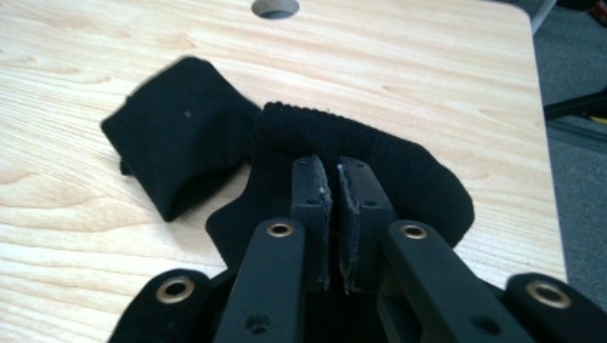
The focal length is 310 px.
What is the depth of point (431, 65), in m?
0.266
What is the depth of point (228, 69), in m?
0.263
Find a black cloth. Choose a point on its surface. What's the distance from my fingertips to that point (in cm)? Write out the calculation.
Where the fingertips would meet: pixel (327, 189), depth ≈ 11.2 cm
Black cloth: pixel (178, 132), depth ≈ 17.5 cm
Ahead = object depth − fingertip depth = 17.5 − 11.2 = 6.3 cm
Right of the fingertips ≈ -7.9 cm
Down from the fingertips ≈ -2.9 cm
Distance = √(ahead² + right² + down²) = √(6.3² + (-7.9)² + (-2.9)²) = 10.5 cm
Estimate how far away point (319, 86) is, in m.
0.250
